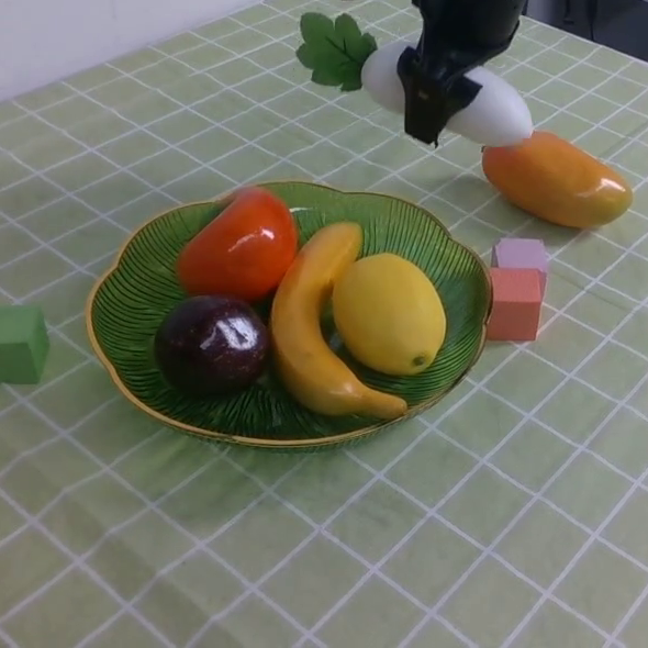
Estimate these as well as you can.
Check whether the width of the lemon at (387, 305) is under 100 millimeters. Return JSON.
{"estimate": true}

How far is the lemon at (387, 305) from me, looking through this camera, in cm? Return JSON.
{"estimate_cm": 58.9}

